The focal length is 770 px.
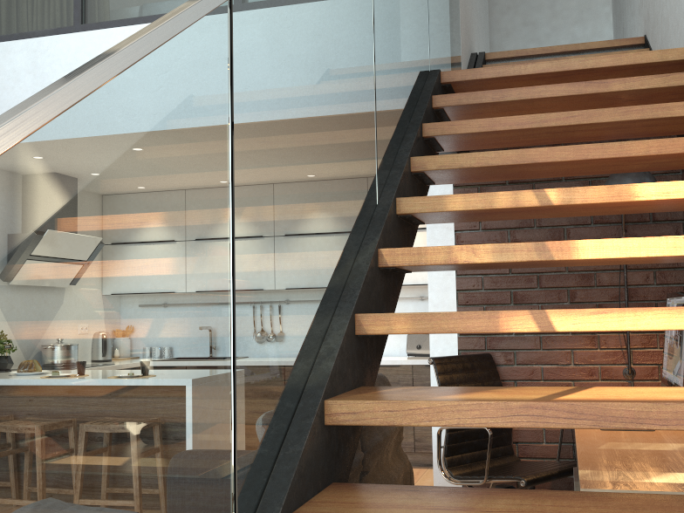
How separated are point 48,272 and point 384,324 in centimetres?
107

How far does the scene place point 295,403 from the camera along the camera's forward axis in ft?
5.04

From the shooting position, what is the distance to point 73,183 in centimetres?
87

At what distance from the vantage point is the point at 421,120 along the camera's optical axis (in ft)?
9.34

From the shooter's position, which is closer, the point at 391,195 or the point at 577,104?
the point at 391,195

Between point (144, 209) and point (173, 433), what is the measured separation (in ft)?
1.01

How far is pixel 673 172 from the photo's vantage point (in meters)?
4.04

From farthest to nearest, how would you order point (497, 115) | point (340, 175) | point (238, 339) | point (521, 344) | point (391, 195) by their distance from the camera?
1. point (521, 344)
2. point (497, 115)
3. point (391, 195)
4. point (340, 175)
5. point (238, 339)

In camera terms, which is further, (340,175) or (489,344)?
(489,344)

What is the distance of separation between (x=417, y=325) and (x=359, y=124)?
25.2 inches

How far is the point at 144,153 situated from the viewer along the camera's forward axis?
1.02 metres

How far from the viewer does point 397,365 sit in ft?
20.4

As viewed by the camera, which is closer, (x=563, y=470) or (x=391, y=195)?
(x=391, y=195)

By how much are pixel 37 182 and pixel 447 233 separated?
12.0ft

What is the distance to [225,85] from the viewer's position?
1.27 metres

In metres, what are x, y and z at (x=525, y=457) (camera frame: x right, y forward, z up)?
(0.99, 4.16, -1.09)

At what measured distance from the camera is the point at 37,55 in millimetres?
5185

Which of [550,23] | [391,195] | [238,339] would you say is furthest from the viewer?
[550,23]

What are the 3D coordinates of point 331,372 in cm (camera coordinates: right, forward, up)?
(-2, 163, -25)

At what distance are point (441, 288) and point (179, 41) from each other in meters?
3.34

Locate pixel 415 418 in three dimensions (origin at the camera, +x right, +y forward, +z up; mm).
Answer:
(145, 1518, -318)

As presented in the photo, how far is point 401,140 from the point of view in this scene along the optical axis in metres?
2.69

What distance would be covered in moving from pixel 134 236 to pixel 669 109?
2182mm
